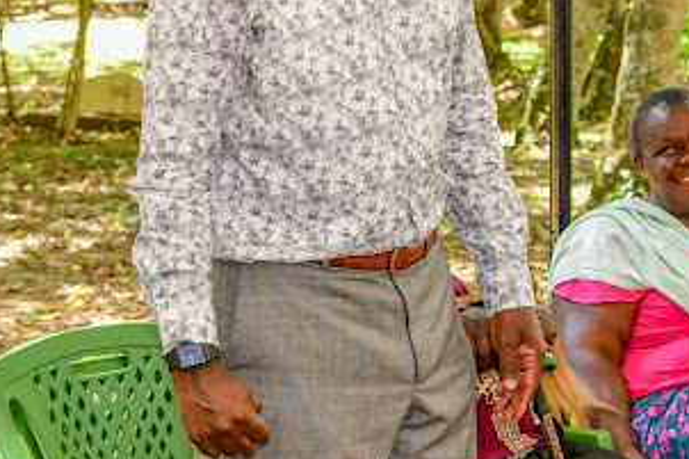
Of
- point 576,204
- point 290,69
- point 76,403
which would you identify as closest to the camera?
point 290,69

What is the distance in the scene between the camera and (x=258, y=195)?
314 centimetres

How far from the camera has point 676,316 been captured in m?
4.32

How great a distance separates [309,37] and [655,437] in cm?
160

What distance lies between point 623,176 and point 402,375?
6.99m

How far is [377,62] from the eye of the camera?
122 inches

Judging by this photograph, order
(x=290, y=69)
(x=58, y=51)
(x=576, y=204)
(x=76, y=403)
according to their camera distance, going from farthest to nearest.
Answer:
1. (x=58, y=51)
2. (x=576, y=204)
3. (x=76, y=403)
4. (x=290, y=69)

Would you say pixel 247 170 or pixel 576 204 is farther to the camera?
pixel 576 204

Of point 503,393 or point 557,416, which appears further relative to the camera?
point 557,416

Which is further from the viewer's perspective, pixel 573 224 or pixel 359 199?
pixel 573 224

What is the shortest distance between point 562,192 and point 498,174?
4.92 feet

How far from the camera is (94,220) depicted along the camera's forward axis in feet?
36.4

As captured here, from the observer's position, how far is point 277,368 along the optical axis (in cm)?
316

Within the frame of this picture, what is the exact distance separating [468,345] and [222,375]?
609 millimetres

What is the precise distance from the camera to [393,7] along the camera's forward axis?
3.14 meters

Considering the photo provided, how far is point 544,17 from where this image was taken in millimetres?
20754

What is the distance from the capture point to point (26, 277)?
9667 millimetres

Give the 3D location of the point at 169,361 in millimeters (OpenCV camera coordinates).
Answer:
(-290, 220, 3040)

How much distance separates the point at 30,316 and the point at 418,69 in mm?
5893

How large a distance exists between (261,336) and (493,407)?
2.30 feet

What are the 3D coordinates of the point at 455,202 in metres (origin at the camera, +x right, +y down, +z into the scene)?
(0.21, -0.05, 3.51)

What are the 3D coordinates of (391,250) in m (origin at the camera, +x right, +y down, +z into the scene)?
(0.08, 0.04, 3.20)

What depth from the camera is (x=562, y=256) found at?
4422 mm
